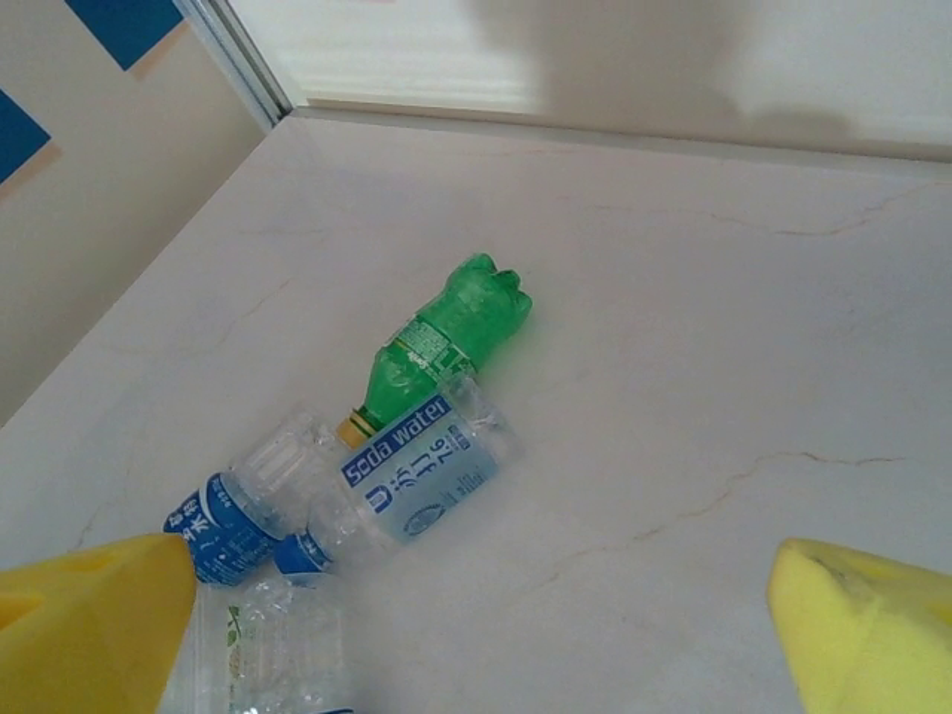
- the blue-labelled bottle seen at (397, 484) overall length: 6.2 inches
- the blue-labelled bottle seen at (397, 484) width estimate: 2.5 inches
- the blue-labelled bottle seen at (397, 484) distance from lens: 13.2 inches
